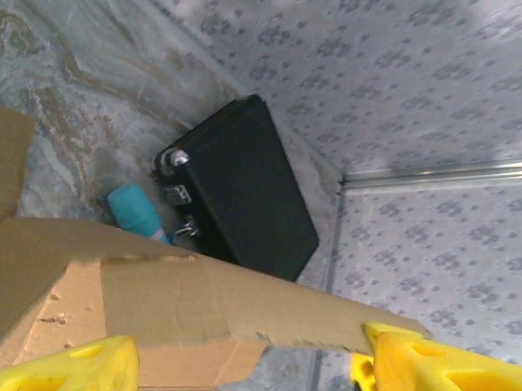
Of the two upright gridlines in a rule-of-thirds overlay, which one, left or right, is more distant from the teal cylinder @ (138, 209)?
right
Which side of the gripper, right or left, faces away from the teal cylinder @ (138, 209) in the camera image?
right
